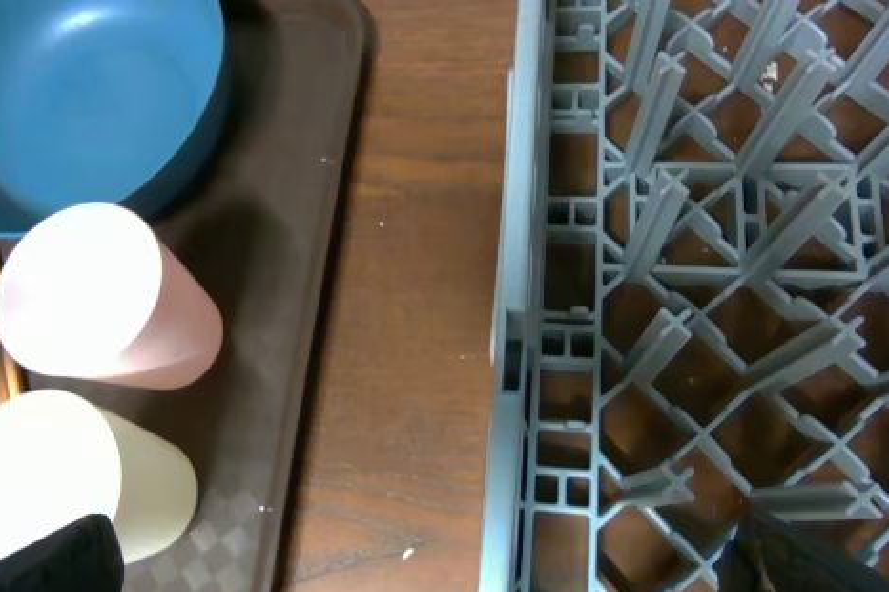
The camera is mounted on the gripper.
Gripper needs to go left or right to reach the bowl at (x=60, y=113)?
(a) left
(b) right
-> a
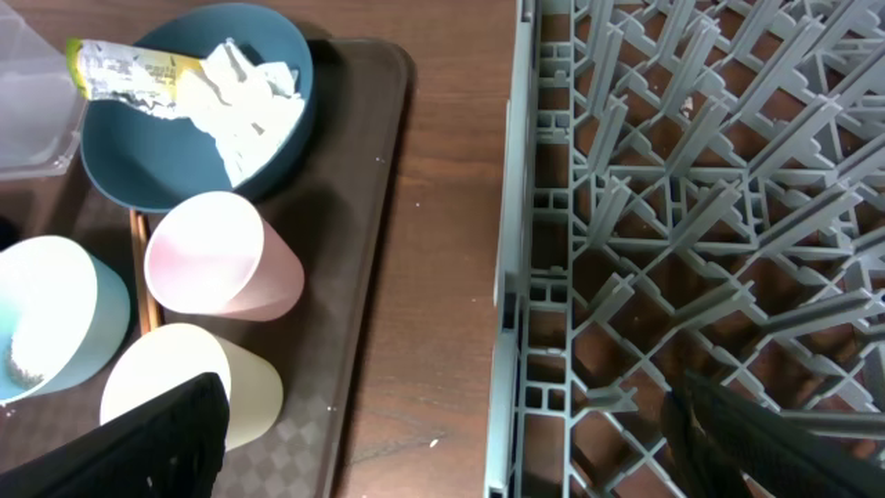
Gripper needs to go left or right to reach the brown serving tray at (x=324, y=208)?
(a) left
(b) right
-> a
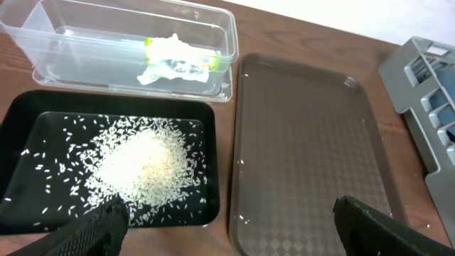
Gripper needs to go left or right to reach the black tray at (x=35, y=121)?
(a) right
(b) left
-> b
